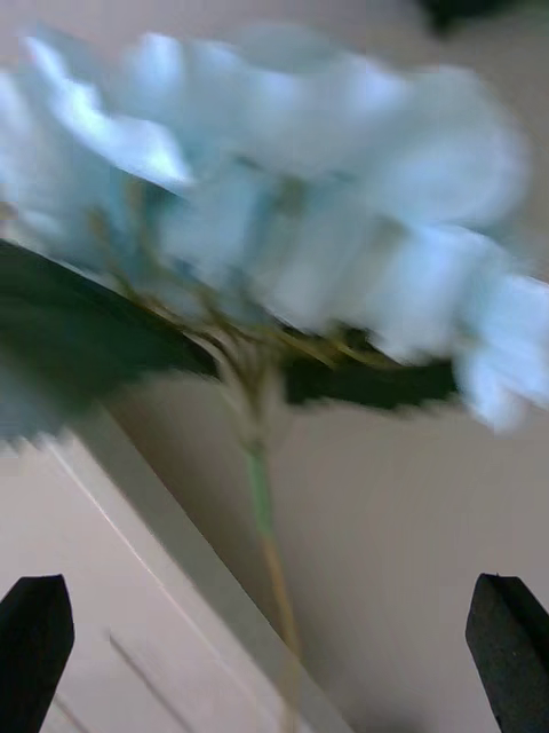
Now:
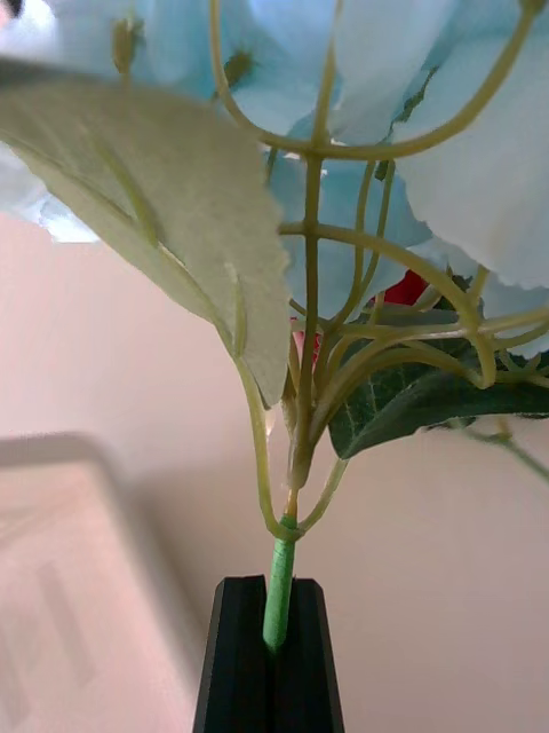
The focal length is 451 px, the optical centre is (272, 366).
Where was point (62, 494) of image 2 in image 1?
out of view
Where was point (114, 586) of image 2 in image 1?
out of view
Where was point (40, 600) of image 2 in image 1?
out of view
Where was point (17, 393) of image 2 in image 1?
out of view
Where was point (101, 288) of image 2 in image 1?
out of view
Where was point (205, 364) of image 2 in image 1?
out of view
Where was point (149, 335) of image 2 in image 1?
out of view
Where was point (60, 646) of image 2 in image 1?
out of view
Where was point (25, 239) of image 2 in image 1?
out of view
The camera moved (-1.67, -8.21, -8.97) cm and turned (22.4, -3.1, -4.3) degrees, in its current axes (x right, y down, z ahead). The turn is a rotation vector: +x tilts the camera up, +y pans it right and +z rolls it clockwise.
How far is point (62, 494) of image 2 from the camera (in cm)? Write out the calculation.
In image 1: out of view, so can't triangulate
Depth by eye ≈ 26.7 cm
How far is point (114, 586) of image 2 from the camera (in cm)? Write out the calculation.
In image 1: out of view, so can't triangulate
Depth by eye ≈ 26.0 cm
